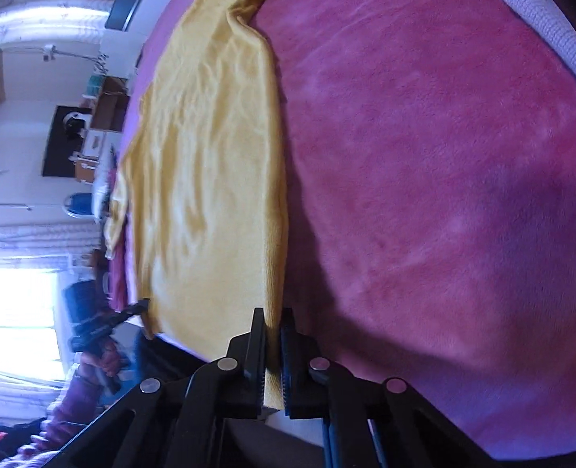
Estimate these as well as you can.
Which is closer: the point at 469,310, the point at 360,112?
The point at 469,310
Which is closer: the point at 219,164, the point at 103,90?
The point at 219,164
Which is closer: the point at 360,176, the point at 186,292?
The point at 360,176
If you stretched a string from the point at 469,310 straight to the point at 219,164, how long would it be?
7.0 inches
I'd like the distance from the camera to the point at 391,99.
3.6 inches
